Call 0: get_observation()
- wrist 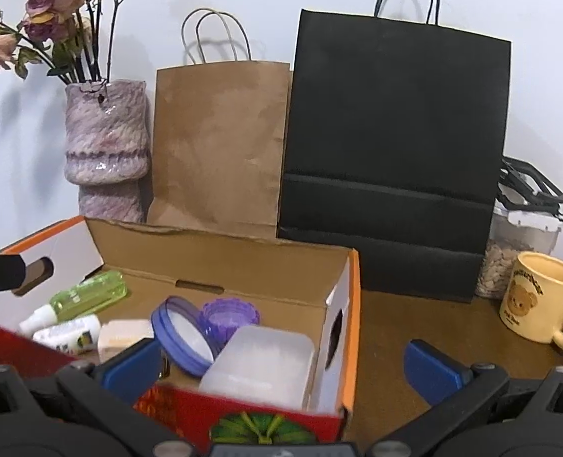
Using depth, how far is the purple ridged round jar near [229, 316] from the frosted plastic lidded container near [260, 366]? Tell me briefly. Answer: About 9.0 centimetres, straight-line.
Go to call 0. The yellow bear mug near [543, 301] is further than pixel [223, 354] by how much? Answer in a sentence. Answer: Depth difference is 7.7 centimetres.
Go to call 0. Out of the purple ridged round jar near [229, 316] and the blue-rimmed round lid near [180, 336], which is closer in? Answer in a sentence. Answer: Pretty sure it's the blue-rimmed round lid.
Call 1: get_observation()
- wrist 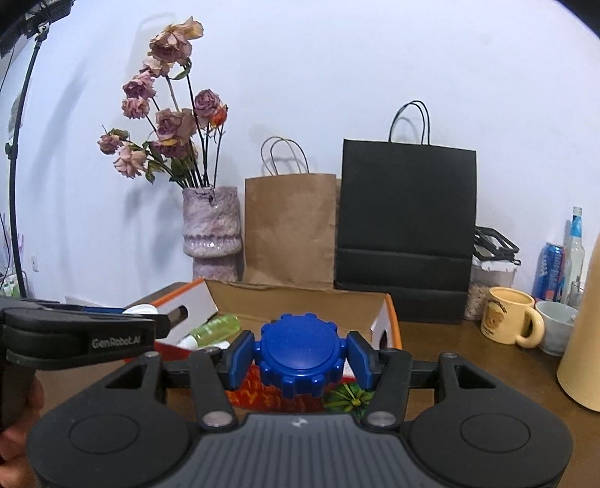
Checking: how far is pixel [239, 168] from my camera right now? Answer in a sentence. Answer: I'd say 62.0 centimetres.
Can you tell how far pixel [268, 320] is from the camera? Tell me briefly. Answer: Depth: 48.3 centimetres.
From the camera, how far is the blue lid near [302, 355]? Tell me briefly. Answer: Looks like 13.2 centimetres.
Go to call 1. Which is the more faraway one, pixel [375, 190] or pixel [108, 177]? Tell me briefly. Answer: Pixel [108, 177].
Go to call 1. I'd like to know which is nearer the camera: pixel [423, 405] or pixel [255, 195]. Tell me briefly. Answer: Going with pixel [423, 405].
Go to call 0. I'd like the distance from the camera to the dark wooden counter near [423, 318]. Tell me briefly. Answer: Roughly 38.0 centimetres from the viewpoint.
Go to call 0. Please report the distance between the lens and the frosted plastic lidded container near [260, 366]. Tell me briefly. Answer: About 23.2 centimetres from the camera.
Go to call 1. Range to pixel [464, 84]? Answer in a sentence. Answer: I'd say 44.3 centimetres.
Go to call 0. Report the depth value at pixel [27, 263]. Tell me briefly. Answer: Roughly 31.4 centimetres from the viewpoint.
